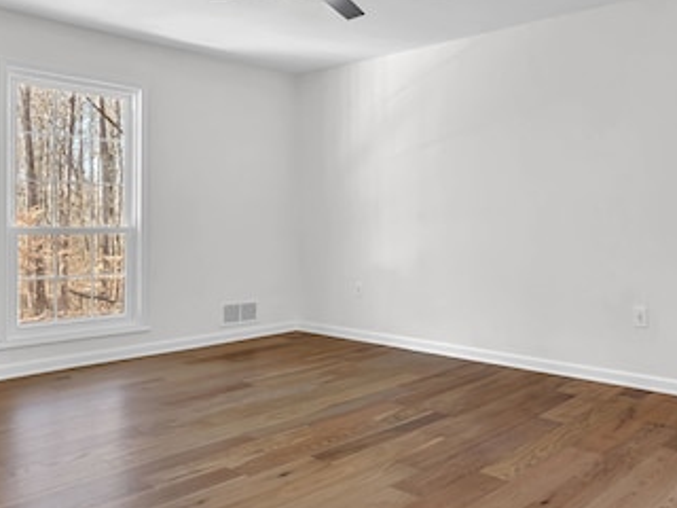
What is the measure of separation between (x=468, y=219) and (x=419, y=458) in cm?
231

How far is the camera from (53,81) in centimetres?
476

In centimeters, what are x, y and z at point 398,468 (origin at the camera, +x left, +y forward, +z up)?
(-26, 274, -89)

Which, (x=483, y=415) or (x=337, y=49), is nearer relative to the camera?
(x=483, y=415)

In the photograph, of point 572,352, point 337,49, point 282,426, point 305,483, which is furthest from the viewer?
point 337,49

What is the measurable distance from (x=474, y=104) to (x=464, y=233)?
955 mm

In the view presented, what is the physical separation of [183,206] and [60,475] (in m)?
2.94

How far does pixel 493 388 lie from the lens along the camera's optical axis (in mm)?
3924

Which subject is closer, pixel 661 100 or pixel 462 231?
pixel 661 100

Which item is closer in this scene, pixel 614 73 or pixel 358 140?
pixel 614 73

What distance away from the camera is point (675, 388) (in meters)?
3.64

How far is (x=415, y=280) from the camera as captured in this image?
5.18m

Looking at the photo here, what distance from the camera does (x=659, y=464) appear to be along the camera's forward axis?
2.64m

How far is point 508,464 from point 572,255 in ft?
6.05

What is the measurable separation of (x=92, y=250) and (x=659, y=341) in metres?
4.00

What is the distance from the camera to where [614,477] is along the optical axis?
8.32ft

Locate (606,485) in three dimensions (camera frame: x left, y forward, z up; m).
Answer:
(-1.05, 2.46, -0.90)

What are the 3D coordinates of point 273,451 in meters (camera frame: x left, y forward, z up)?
(0.27, 3.00, -0.88)

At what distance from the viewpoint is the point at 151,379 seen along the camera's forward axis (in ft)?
14.5

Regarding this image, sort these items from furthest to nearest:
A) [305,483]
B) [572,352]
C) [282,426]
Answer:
[572,352], [282,426], [305,483]

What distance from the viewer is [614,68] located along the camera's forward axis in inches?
152

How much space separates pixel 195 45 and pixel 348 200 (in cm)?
175

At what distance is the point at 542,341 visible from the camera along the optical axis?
4303 mm
